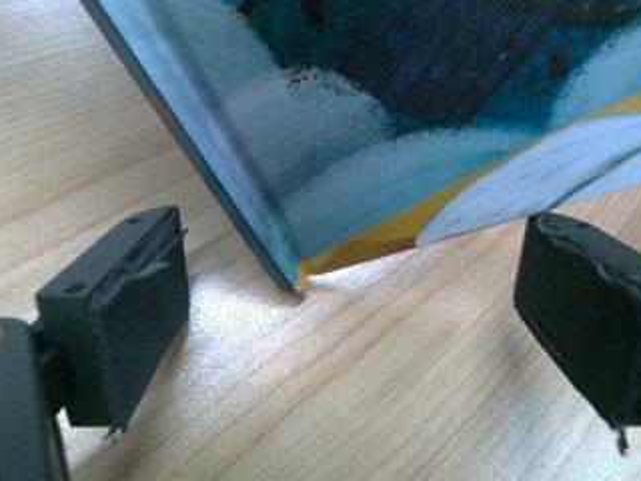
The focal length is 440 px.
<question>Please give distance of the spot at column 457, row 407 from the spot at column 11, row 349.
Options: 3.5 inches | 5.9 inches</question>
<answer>3.5 inches</answer>
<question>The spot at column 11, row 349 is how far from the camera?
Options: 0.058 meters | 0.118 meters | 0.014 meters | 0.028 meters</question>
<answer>0.058 meters</answer>
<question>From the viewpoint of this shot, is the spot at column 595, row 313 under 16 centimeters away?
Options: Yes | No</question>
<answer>Yes</answer>
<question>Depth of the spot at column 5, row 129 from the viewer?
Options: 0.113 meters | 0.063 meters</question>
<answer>0.113 meters</answer>
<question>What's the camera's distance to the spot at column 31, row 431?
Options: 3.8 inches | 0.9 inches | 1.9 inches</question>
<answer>1.9 inches</answer>
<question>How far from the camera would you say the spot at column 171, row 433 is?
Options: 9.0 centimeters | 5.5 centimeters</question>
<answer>9.0 centimeters</answer>
